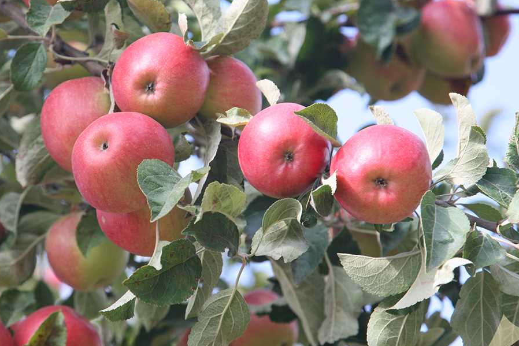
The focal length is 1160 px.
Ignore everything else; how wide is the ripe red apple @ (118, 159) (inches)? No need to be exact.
about 3 inches
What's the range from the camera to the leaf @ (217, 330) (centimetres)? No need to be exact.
about 83 centimetres
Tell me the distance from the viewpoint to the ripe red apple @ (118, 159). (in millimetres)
about 818 millimetres
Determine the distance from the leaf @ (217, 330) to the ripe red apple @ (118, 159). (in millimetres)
about 142 millimetres
